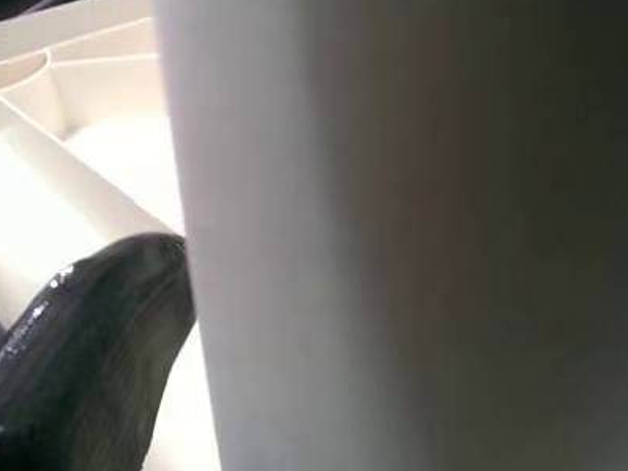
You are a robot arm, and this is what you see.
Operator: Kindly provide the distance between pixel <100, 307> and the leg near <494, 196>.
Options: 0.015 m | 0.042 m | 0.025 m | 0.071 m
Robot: 0.042 m
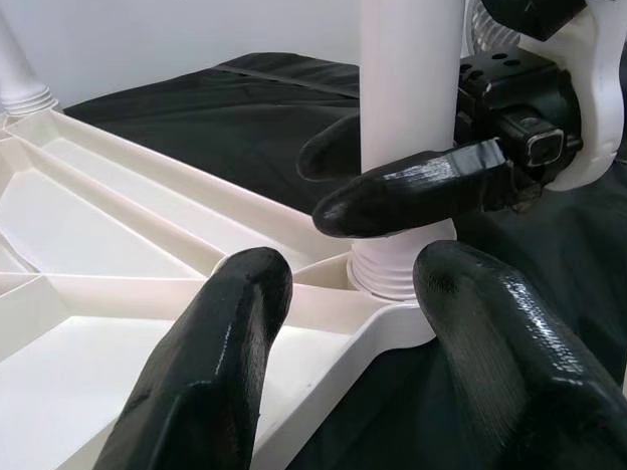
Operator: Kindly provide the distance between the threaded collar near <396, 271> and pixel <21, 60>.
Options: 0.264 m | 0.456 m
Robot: 0.456 m
